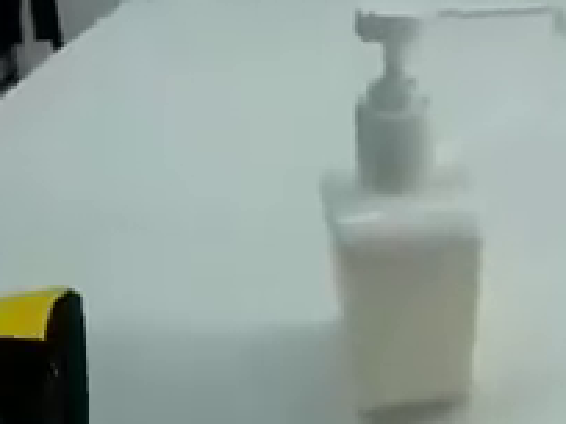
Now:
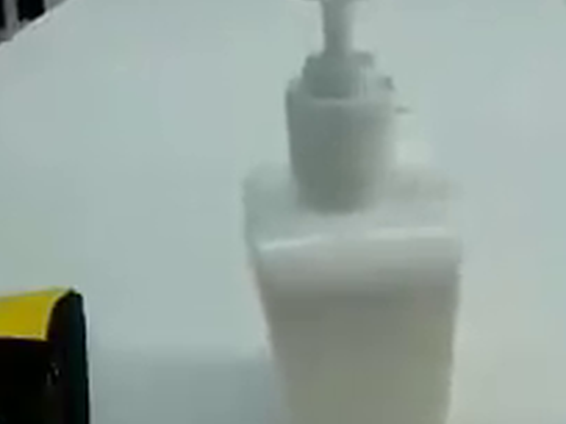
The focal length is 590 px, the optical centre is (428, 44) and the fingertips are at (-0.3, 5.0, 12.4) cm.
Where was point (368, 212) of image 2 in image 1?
[415, 195]
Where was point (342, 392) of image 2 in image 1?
[393, 335]
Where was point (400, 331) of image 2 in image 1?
[439, 284]
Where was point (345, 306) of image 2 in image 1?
[399, 263]
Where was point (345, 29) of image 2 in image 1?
[400, 61]
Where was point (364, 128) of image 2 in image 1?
[412, 134]
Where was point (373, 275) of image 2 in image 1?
[419, 241]
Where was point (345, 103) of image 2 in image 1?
[398, 116]
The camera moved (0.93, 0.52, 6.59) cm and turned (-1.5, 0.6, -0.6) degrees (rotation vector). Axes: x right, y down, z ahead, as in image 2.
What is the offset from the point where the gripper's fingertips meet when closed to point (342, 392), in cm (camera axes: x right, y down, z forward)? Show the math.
Same point in image 1: (393, 335)
Lens distortion: too large to triangulate
Depth by eye ≈ 16.7 cm
Right of the camera ≈ -2.8 cm
Down from the camera ≈ 11.4 cm
Offset = (right, down, depth) − fingertips = (-2.8, 11.4, 16.7) − (-0.3, 5.0, 12.4) = (-2.5, 6.4, 4.3) cm
If I closed now, would that point be between the fingertips? no
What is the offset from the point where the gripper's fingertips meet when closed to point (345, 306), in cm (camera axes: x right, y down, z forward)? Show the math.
Same point in image 1: (399, 263)
Lens distortion: large, but it mostly cancels out here
Corrected for the turn = (399, 263) rotated by (1.5, -0.6, 0.6) degrees = (391, 245)
Parallax in y = 245 − 306 = -61 px
Pixels from centre = 245 − 44 = 201 px
Depth = (focal length × move down − pixels from centre × move ahead) / parallax = (590 × 0.52 − 201 × 6.59) / (-61) = (306.8 − 1324.59) / (-61) = -1017.79 / (-61) = 16.7 cm
Right of the camera ≈ -2.5 cm
Down from the camera ≈ 8.0 cm
Offset = (right, down, depth) − fingertips = (-2.5, 8.0, 16.7) − (-0.3, 5.0, 12.4) = (-2.2, 3.0, 4.3) cm
If I closed now, would that point be between the fingertips? no
